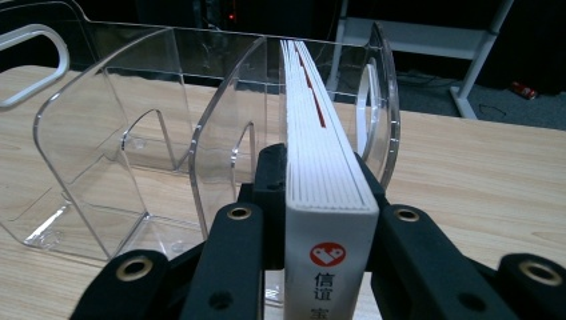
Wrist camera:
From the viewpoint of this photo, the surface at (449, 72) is 1843 mm away.
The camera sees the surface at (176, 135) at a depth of 263 mm.
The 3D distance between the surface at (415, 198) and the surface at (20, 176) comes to 375 mm.
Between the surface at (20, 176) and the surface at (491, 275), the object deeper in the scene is the surface at (20, 176).
